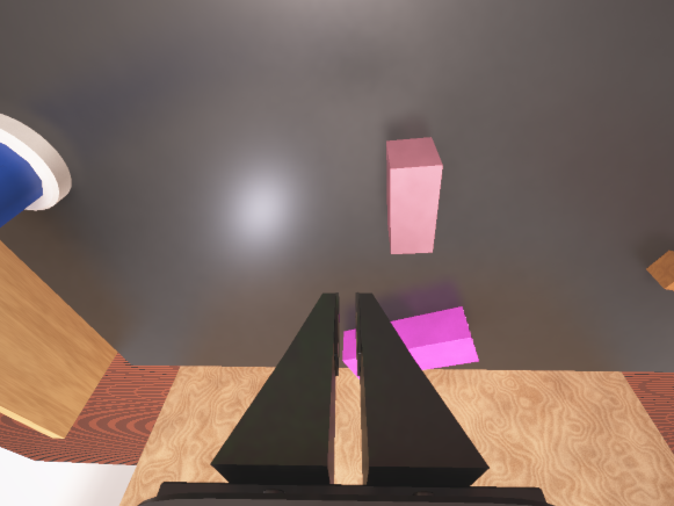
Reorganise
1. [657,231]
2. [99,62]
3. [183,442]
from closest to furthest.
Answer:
[99,62]
[657,231]
[183,442]

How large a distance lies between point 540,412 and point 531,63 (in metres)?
0.64

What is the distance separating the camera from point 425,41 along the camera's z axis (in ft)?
0.68

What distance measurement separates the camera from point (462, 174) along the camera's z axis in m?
0.27

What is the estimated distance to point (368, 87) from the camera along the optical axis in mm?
229

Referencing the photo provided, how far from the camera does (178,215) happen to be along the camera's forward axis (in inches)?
12.75

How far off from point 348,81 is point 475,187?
145 millimetres

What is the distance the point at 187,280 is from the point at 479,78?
1.225 feet

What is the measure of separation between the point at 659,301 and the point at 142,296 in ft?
2.12

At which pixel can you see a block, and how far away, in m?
(412, 194), 0.237 m

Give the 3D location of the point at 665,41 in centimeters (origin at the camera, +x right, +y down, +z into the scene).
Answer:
(21.4, -13.9, 20.0)

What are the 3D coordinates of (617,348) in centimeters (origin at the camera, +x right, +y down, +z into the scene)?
(39.8, 13.4, 45.0)

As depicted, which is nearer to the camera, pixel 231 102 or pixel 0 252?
pixel 231 102

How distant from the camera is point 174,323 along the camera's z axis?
46.5 cm

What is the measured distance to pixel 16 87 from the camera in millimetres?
243

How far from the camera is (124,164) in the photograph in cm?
28.6

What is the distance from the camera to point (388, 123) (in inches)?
9.72

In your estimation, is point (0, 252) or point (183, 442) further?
point (183, 442)
